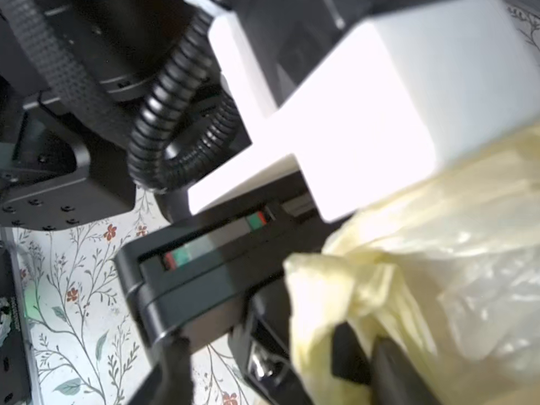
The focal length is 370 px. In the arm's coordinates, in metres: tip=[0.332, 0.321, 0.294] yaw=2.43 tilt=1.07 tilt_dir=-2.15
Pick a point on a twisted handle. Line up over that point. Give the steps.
Twisted handle: pixel (351, 301)
Where the gripper would land: (282, 361)
Gap right in the picture ≈ 0.020 m
Gap up in the picture ≈ 0.008 m
Picture right, in the arm's axes = (cos(yaw), sin(yaw)) = (cos(2.43), sin(2.43)) = (-0.757, 0.653)
Picture up, in the arm's axes = (-sin(yaw), cos(yaw)) = (-0.653, -0.757)
Move = gap right × picture right + gap up × picture up = 0.020 × (-0.757, 0.653) + 0.008 × (-0.653, -0.757) = (-0.020, 0.007) m
New position = tip + move = (0.332, 0.321) + (-0.020, 0.007) = (0.312, 0.328) m
Distance to move = √((-0.020)² + 0.007²) = 0.021 m
Lined up already (within 0.02 m)? 0.021 ≥ 0.02, so no
